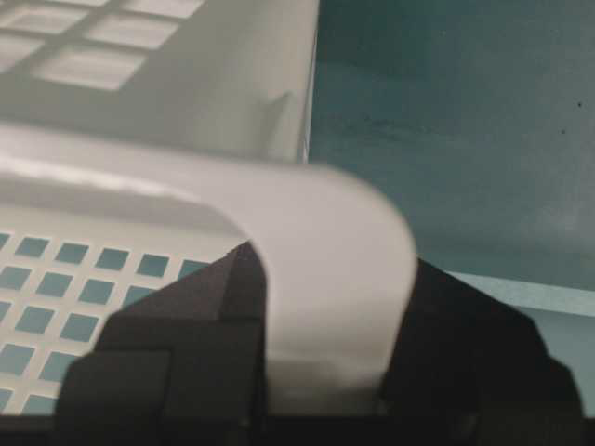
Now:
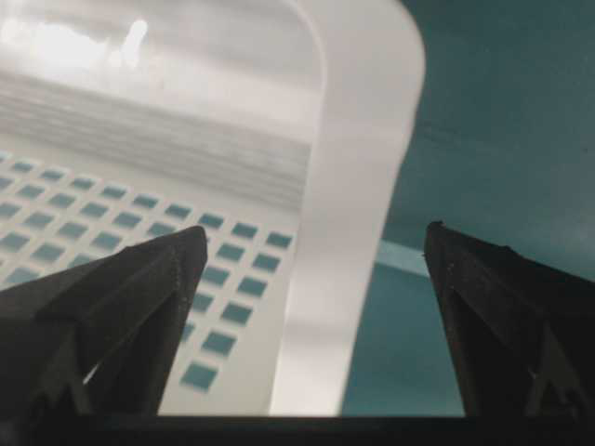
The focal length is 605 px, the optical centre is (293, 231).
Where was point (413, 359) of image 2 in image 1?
hidden
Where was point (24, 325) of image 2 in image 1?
on the gripper
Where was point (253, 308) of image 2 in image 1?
hidden
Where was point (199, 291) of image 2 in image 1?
hidden
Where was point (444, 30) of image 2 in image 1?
[419, 13]
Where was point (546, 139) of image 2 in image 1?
[541, 129]
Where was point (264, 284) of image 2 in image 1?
hidden
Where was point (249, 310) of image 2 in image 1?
hidden
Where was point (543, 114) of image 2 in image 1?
[537, 101]
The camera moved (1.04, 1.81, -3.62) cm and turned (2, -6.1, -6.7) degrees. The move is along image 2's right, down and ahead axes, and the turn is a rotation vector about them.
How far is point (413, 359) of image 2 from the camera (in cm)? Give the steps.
In image 1: hidden, so can't triangulate
Estimated depth ≈ 29.6 cm
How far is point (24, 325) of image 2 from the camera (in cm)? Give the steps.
In image 1: it moves with the camera, so can't triangulate
Estimated depth ≈ 8.8 cm
